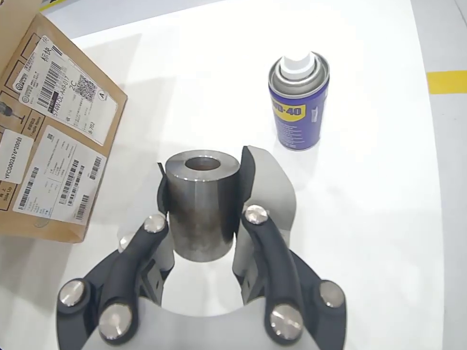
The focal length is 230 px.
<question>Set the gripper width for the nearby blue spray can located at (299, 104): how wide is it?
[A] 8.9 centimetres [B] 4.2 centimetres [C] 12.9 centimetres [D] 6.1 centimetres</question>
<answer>B</answer>
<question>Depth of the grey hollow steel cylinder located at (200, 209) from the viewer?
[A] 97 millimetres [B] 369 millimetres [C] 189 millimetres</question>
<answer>A</answer>
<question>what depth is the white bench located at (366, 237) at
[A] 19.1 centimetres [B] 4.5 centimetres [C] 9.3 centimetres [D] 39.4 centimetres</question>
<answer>A</answer>
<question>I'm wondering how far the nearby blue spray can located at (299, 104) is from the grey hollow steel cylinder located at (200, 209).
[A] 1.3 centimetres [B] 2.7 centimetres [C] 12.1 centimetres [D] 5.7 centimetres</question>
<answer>C</answer>
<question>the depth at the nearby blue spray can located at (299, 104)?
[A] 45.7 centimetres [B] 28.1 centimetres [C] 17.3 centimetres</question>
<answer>C</answer>
